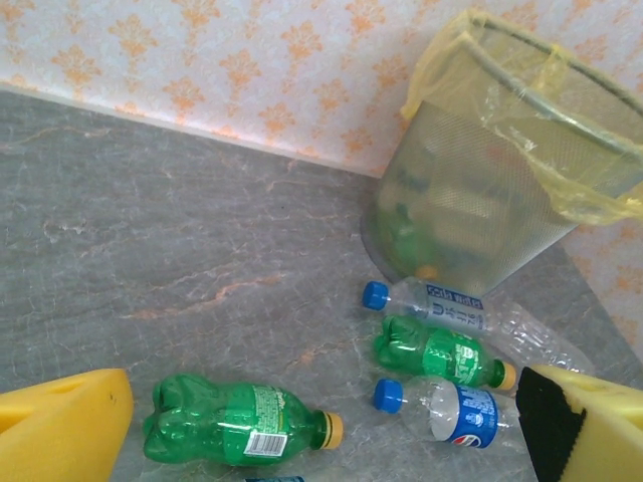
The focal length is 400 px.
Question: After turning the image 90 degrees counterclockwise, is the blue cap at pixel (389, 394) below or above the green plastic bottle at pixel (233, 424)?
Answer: above

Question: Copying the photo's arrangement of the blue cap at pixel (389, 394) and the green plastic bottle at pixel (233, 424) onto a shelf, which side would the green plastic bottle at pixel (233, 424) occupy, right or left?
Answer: left

